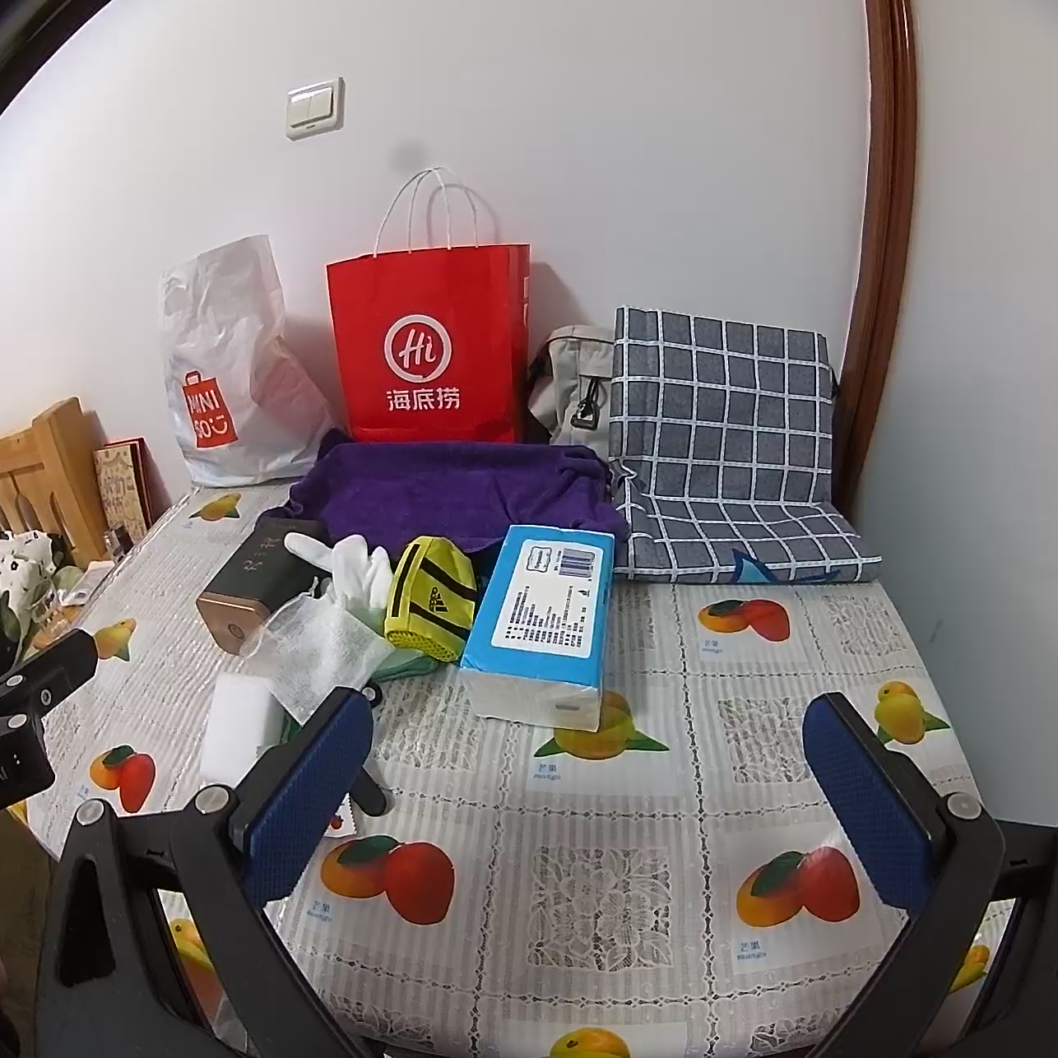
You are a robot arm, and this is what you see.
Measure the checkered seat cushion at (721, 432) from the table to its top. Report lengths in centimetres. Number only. 18.6
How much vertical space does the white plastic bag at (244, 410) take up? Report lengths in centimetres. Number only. 30.4
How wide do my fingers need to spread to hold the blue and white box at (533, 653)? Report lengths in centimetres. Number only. 8.8
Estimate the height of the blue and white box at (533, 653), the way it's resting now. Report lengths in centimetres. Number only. 6.0
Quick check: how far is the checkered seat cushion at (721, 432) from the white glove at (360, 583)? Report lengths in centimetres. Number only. 40.1
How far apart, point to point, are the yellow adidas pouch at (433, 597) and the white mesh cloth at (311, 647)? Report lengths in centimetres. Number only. 10.7
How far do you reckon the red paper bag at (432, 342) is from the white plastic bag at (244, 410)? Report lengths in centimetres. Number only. 24.6
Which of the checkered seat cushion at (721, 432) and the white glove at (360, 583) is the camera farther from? checkered seat cushion
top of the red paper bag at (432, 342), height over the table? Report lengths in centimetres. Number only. 26.0
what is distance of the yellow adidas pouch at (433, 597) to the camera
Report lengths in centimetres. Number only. 38.9
